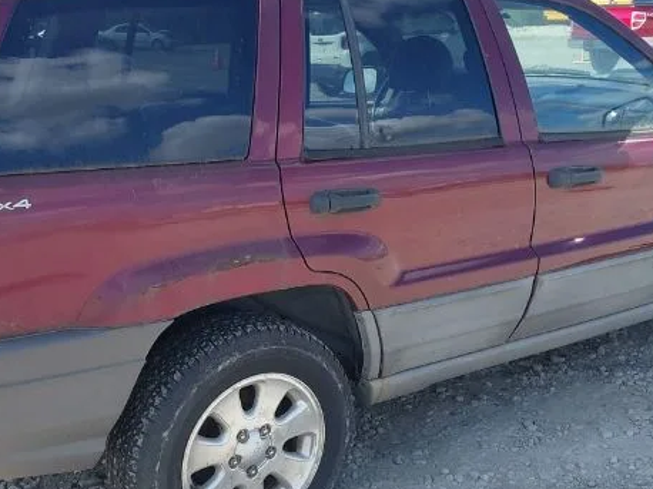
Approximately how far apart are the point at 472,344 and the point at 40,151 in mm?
1772

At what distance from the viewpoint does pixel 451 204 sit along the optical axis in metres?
3.37

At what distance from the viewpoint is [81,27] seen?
274cm

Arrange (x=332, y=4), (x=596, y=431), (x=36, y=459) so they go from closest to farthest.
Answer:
(x=36, y=459) → (x=332, y=4) → (x=596, y=431)

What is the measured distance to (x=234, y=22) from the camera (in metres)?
3.00

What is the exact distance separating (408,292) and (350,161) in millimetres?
512

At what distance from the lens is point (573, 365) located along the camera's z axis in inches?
183

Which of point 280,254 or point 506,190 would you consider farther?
point 506,190

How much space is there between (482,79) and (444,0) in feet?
1.04

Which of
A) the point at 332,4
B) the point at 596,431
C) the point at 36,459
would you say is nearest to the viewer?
the point at 36,459

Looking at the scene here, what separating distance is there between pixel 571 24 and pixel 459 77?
78cm

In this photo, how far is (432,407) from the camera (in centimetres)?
423

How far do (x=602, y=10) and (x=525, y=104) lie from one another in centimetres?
77

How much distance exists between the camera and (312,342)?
10.2 feet

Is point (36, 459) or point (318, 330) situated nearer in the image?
point (36, 459)

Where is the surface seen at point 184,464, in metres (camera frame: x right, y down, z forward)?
(-0.44, 0.68, 2.93)

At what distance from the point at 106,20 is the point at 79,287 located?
0.77 metres

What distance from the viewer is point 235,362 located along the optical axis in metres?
2.91

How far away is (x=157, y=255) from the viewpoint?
275 centimetres

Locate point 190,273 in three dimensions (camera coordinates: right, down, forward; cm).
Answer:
(-40, 8, 279)

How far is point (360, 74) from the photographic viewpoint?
10.6 feet

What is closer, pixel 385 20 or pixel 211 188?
pixel 211 188

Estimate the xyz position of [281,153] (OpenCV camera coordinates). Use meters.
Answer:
(-0.14, -0.28, 3.01)
